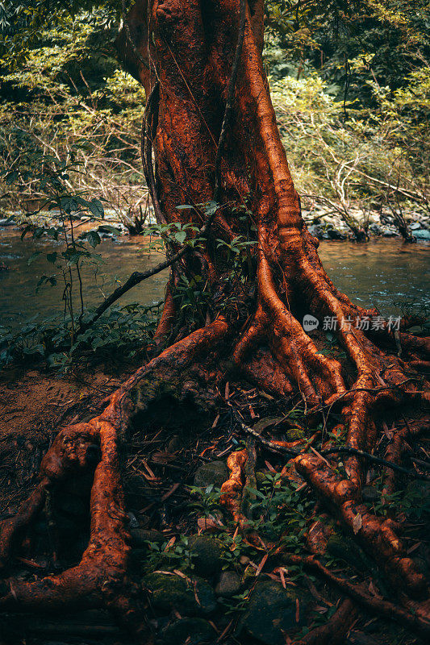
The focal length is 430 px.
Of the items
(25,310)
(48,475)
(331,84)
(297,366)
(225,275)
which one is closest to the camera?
(48,475)

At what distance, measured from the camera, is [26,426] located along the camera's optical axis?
11.3 ft

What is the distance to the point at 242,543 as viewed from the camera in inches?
89.0

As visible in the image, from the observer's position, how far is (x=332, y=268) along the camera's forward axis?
10.6 m

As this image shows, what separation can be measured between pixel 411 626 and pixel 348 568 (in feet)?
1.21

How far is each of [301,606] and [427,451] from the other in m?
1.30

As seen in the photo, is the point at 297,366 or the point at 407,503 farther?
the point at 297,366

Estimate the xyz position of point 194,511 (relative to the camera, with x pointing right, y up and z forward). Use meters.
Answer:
(-0.12, -1.11, 2.55)

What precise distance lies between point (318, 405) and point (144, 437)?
1265 millimetres

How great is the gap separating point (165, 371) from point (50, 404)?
1.22m

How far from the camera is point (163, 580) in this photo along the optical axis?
6.80 ft

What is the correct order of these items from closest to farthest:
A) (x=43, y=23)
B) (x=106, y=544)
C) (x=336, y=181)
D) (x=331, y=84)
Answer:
(x=106, y=544), (x=43, y=23), (x=336, y=181), (x=331, y=84)

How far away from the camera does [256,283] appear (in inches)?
157

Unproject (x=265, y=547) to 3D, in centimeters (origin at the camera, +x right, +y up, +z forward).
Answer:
(25, -114, 220)

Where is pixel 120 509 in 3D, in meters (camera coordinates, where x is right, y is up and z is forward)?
(-0.50, -1.00, 2.31)

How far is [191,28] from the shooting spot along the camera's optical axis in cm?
400

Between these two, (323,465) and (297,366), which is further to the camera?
(297,366)

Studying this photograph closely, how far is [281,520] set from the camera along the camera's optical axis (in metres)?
2.35

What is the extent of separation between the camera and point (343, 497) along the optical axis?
210 cm

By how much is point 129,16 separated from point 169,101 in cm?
221

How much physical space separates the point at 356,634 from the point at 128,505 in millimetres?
1398

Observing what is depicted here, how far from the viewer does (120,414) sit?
9.59 ft

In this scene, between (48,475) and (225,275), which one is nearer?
(48,475)
